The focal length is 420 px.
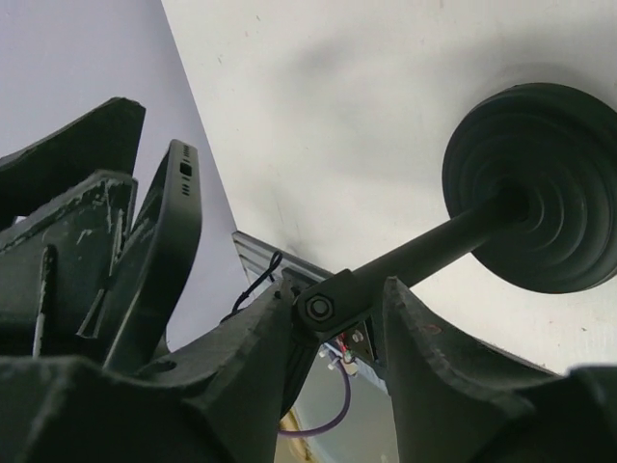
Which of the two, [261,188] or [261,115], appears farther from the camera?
[261,188]

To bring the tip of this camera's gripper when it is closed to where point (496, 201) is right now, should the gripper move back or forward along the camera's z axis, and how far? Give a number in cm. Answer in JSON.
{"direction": "forward", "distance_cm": 5.6}

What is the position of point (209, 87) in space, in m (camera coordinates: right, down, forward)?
(-0.139, -0.202, 0.583)

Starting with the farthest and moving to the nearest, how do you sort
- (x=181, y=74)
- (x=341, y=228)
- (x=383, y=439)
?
(x=181, y=74) > (x=383, y=439) > (x=341, y=228)

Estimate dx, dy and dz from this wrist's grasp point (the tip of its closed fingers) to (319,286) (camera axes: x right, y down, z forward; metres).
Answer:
(-0.004, 0.005, 0.009)

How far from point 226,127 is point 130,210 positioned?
1.517 feet

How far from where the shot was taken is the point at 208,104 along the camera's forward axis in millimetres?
611

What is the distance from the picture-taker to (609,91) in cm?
16.6

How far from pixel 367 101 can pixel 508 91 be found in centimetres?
12.3

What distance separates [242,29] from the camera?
1.420ft

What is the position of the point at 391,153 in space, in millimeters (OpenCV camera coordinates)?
(61, -59, 305)

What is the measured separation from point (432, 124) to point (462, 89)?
34mm

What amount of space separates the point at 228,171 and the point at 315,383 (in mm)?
376

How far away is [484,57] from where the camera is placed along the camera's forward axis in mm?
210

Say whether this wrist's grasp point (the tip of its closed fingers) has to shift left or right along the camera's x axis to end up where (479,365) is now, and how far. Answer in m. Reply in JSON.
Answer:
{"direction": "right", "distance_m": 0.022}

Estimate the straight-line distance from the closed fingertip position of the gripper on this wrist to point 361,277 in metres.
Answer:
0.020

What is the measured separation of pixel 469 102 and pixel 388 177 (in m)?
0.100

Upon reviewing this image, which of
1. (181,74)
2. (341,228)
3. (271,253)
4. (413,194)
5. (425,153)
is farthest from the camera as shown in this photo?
(181,74)

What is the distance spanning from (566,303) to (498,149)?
9.8 cm

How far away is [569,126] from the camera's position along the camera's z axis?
17.3cm

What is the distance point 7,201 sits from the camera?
216 mm

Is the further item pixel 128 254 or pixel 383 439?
pixel 383 439

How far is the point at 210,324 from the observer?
80.4 centimetres

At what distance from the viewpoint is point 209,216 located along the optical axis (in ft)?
2.445

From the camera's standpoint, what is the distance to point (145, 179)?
694 mm

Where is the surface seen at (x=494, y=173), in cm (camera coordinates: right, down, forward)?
(9.8, -3.2, 21.3)

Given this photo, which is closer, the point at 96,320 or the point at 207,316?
the point at 96,320
